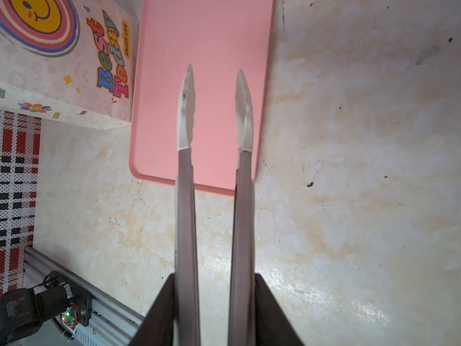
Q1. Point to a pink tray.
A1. (205, 30)

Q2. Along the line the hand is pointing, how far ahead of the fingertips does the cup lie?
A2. I'd need a view that shows the cup, and this one doesn't.

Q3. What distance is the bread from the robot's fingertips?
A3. I can't tell, because I don't see any bread.

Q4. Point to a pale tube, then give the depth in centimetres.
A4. This image doesn't seem to have a pale tube in it.

